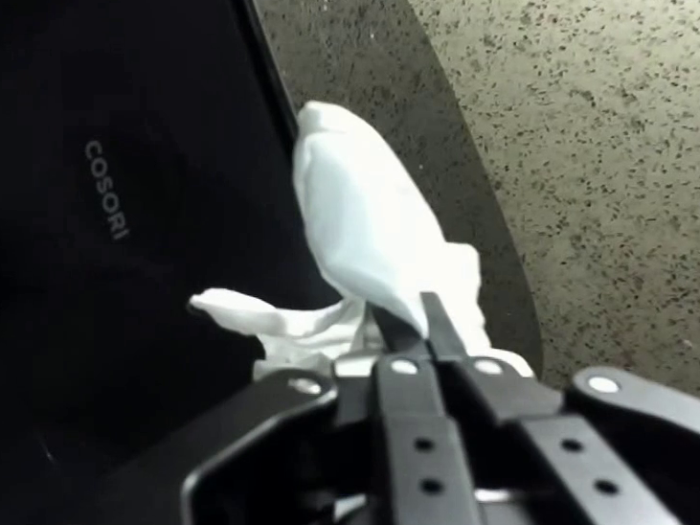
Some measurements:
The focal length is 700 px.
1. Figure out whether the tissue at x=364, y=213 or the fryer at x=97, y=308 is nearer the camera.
The tissue.
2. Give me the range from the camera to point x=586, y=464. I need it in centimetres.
Somewhere near 9.5 cm.
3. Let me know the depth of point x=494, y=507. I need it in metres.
Roughly 0.095 m.
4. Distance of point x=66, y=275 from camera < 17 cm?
nope
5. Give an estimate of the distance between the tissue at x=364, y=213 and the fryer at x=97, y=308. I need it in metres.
Best guess: 0.121 m.
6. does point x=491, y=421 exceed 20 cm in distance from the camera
nope
